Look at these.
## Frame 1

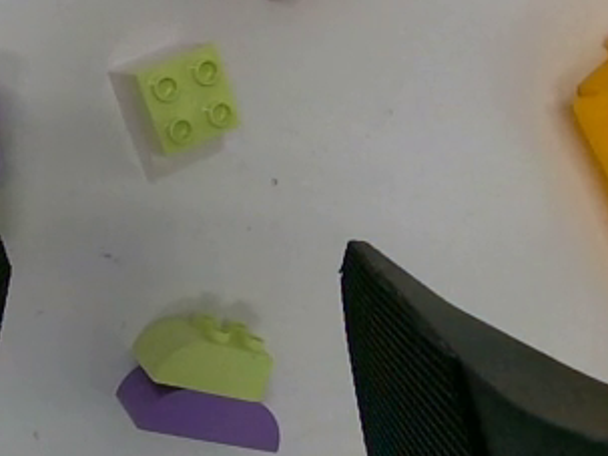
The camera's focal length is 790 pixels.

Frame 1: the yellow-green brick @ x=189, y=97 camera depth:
27.8 centimetres
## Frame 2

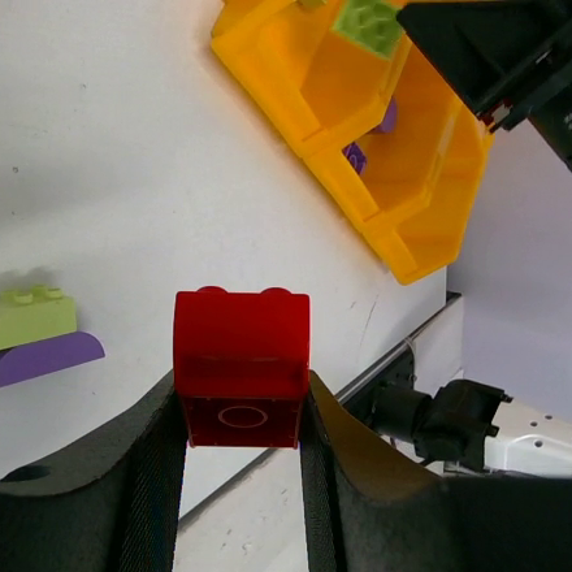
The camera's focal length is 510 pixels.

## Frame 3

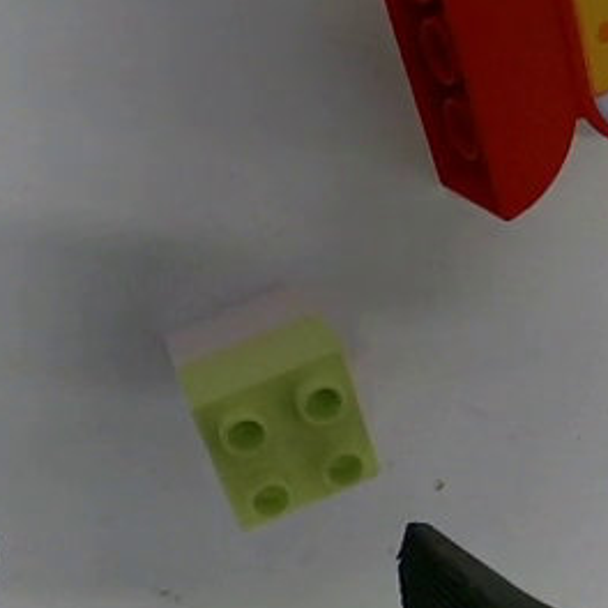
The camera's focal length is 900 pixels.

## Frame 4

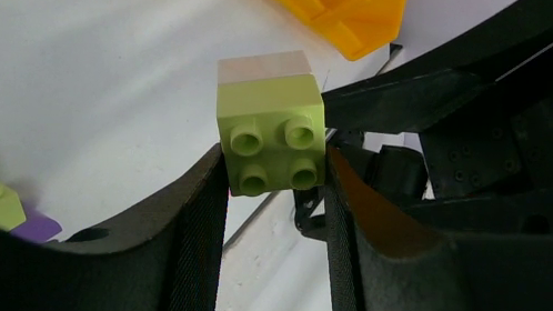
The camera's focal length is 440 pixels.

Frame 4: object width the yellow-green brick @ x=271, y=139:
3.0 centimetres
